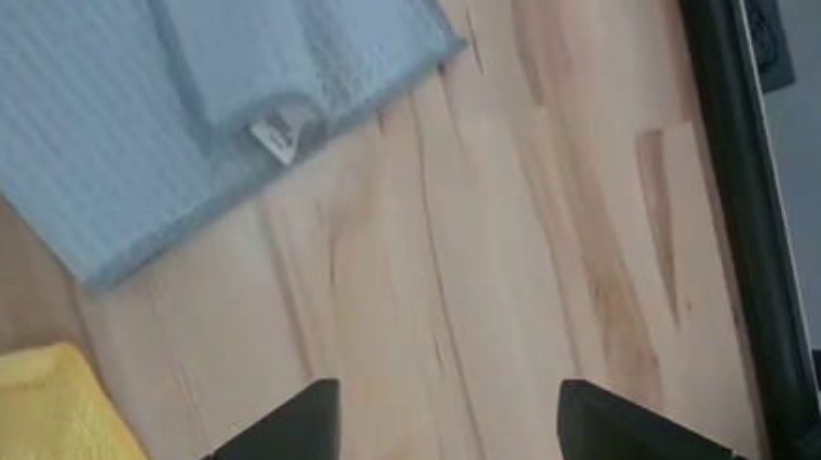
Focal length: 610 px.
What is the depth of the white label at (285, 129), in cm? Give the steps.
Actual span: about 2.5 cm
Endpoints: (267, 148), (307, 108)
Apparent span = sqrt((307 - 267)^2 + (148 - 108)^2) = 57 px
Distance = focal length * actual span / apparent span = 610 * 2.5 / 57 = 26.8 cm
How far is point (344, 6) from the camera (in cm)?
26.9
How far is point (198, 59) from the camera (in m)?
0.250
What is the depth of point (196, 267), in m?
0.252
